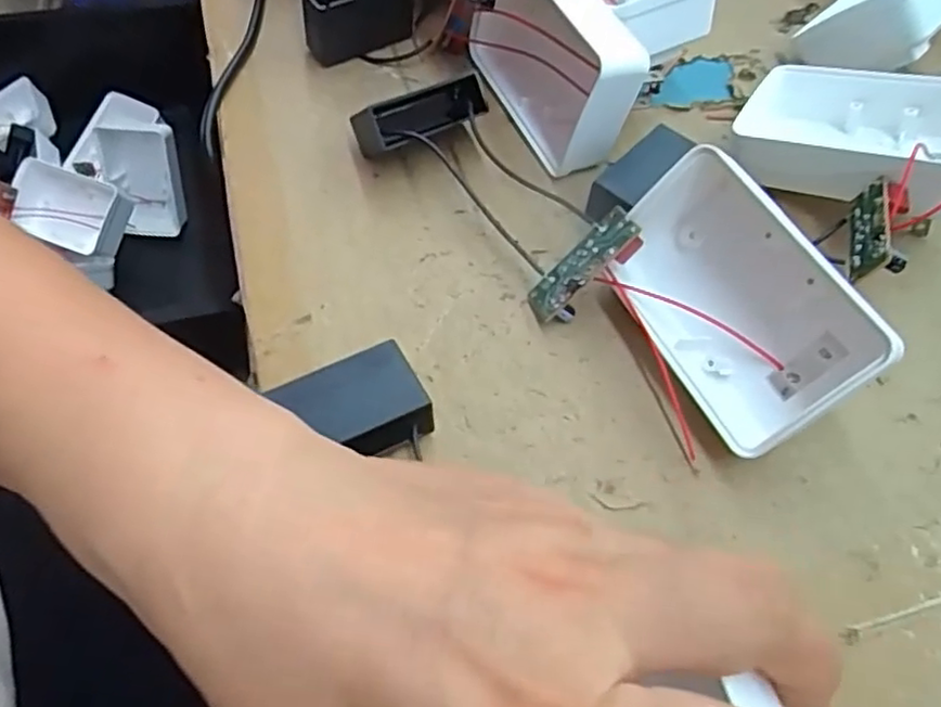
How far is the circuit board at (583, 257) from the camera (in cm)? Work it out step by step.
Opposite edges: (533, 312), (628, 218)
Actual size ≈ 4.7 cm
Apparent size = √((628 - 533)² + (312 - 218)²) = 134 px
Focal length ≈ 690 px
Depth = focal length × actual size / apparent size = 690 × 4.7 / 134 = 24.2 cm
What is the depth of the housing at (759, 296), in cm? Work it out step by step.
Opposite edges: (639, 200), (830, 408)
Actual size ≈ 9.4 cm
Apparent size = √((830 - 639)² + (408 - 200)²) = 282 px
Depth = focal length × actual size / apparent size = 690 × 9.4 / 282 = 23.0 cm
